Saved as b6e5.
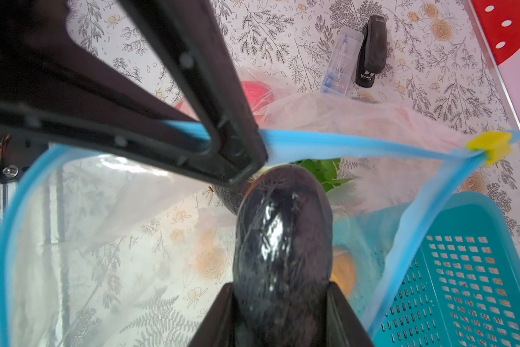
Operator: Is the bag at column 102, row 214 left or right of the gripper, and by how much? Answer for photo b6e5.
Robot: 239 mm to the left
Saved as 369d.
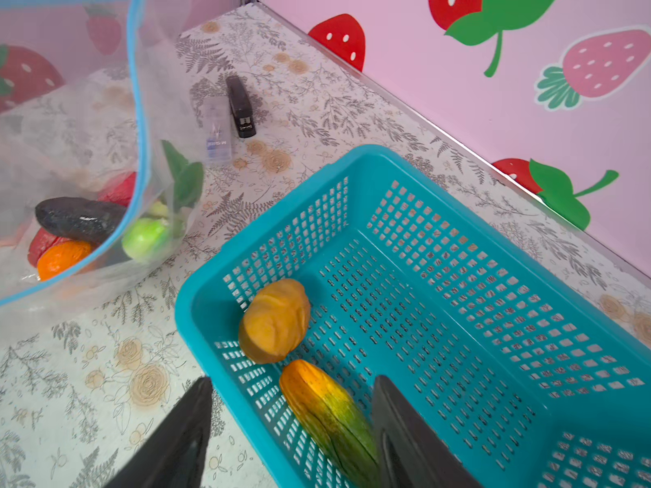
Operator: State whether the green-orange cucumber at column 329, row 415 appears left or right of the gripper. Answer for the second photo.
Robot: right
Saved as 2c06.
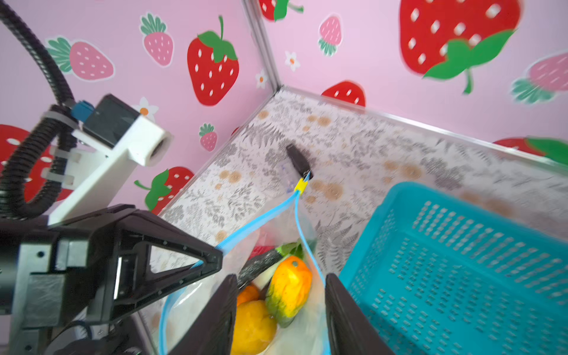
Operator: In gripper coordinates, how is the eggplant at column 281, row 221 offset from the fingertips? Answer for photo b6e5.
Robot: 1 mm to the right, then 37 mm up, then 1 mm back
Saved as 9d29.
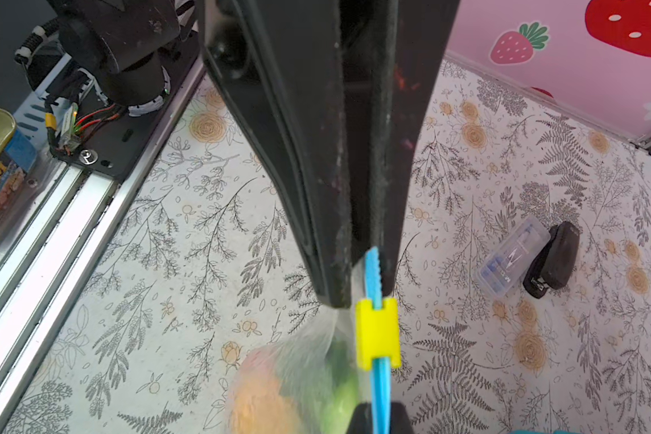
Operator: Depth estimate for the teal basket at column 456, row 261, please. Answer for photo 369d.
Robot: approx. 297 mm
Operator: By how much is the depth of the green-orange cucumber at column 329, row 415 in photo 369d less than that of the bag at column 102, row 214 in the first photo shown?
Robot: 78 mm
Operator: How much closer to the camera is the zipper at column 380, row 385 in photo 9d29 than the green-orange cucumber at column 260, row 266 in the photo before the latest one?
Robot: 253 mm
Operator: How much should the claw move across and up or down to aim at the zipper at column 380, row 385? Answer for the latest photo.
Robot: 1 mm to the right, then 19 mm up
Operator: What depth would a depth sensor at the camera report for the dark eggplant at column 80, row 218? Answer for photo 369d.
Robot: approx. 261 mm
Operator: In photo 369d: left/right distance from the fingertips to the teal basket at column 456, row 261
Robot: 180 mm to the right
